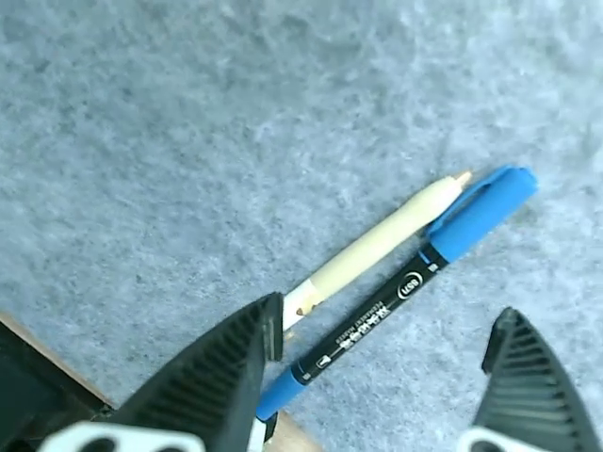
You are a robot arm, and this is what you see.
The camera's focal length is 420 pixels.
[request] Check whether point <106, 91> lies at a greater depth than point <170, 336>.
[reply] no
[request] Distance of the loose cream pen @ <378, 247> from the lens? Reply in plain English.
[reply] It's roughly 0.152 m from the lens.
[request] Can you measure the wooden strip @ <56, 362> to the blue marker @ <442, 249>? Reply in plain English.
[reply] roughly 0.162 m
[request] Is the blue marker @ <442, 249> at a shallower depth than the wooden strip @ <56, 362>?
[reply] yes
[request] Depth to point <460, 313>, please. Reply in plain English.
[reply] I'd say 0.168 m.
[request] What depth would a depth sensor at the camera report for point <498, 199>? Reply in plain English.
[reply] 0.147 m from the camera.
